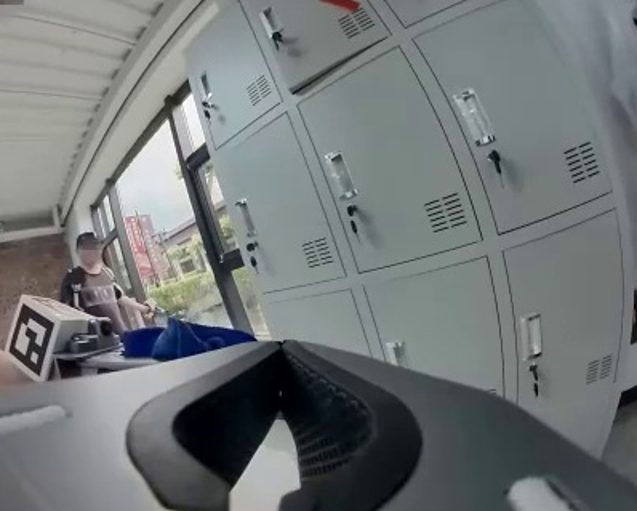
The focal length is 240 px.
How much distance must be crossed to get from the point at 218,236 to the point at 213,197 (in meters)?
0.328

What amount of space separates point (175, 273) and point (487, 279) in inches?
103.28

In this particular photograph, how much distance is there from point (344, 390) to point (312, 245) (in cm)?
50.2

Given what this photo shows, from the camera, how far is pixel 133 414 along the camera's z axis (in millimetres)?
47

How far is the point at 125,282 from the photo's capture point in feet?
9.371

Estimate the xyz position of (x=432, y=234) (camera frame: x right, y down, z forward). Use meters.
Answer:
(0.218, -0.036, 0.448)

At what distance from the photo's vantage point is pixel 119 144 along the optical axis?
196.5 centimetres

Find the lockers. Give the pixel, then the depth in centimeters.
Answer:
[407, 172], 44.0 centimeters

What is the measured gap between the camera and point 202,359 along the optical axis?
81mm

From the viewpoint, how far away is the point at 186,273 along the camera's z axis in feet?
7.214

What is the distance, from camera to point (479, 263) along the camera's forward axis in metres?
0.421

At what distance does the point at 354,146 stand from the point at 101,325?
51.2 cm

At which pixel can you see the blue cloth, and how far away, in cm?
(180, 338), 17.0 cm

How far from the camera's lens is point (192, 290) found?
220.9 cm

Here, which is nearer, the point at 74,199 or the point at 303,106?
the point at 303,106

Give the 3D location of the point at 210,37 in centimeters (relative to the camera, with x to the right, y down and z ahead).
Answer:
(-32.6, -69.6, 54.1)

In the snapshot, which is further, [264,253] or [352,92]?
[264,253]

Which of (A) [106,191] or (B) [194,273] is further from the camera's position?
(A) [106,191]

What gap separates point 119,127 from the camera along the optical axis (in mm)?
1712
